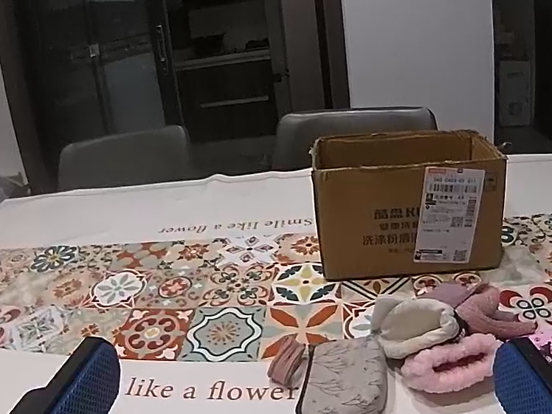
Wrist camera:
Which is smaller in real life, the grey pouch or the cardboard box near <370, 181>?
the grey pouch
Toward the patterned tile cloth near <215, 301>, does the grey pouch need to move up or down in the image?
up
For a robot that picked up the cardboard box near <370, 181>, which way would it carry it to reach the patterned tile cloth near <215, 301>, left or right in the frame?
left
Relative position in the image: is the patterned tile cloth near <215, 301> right or left of the grey pouch?
left
